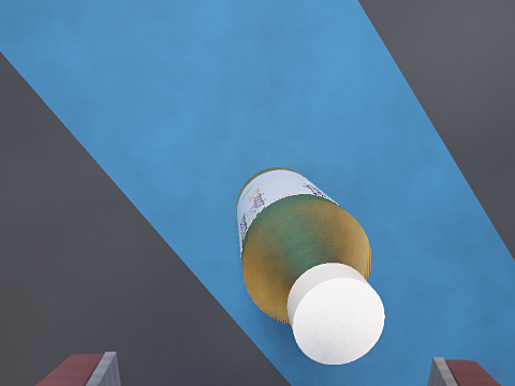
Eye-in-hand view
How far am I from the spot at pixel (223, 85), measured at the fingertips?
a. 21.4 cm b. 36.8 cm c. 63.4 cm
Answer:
a. 21.4 cm
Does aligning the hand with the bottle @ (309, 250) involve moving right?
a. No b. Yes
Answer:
b. Yes
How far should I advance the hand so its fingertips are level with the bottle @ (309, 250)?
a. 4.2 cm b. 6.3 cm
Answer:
b. 6.3 cm
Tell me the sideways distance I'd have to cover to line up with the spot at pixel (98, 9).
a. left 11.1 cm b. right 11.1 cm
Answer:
a. left 11.1 cm
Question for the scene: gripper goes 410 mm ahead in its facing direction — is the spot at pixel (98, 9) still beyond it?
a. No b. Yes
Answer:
a. No
